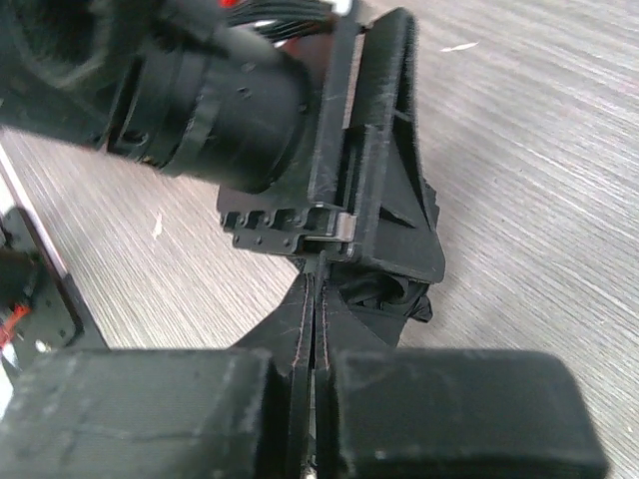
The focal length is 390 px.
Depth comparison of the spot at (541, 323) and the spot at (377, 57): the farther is the spot at (541, 323).
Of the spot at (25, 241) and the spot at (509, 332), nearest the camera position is the spot at (509, 332).
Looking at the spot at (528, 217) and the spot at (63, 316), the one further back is the spot at (63, 316).
